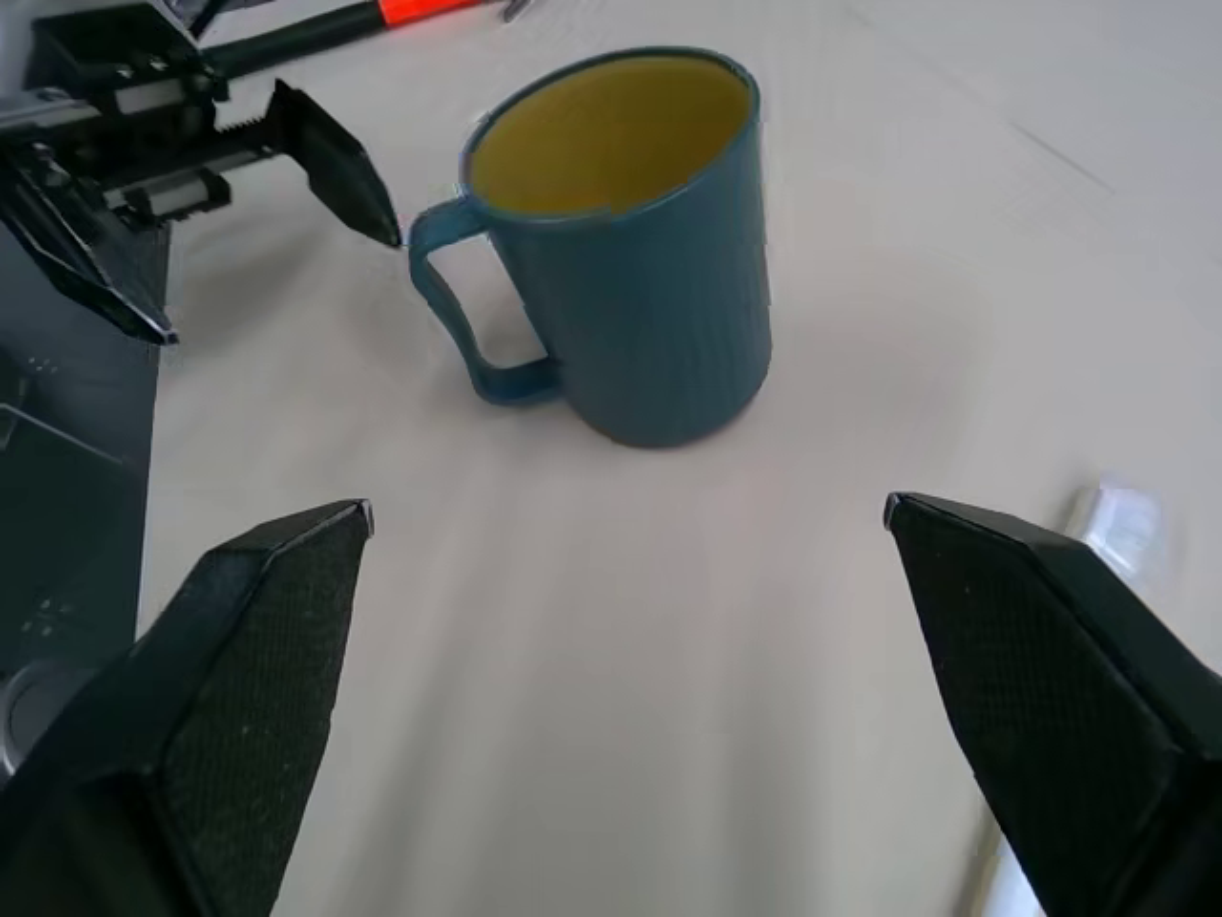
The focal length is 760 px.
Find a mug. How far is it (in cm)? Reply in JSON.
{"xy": [642, 247], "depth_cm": 18.6}
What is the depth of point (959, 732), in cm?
8.5
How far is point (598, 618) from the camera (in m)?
0.216
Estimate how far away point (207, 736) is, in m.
0.060
